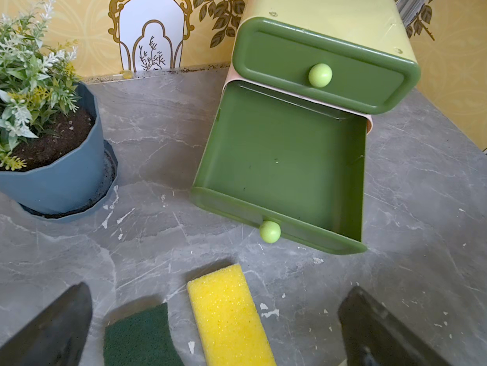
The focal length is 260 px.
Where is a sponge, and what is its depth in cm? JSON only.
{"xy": [241, 363], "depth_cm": 27.5}
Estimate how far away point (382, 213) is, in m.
0.430
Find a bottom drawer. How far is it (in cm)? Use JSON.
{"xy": [283, 163], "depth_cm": 36.4}
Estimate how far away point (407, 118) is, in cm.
58.3
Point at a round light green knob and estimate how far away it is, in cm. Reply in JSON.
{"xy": [319, 74], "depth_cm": 28.2}
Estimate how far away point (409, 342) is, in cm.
6.7
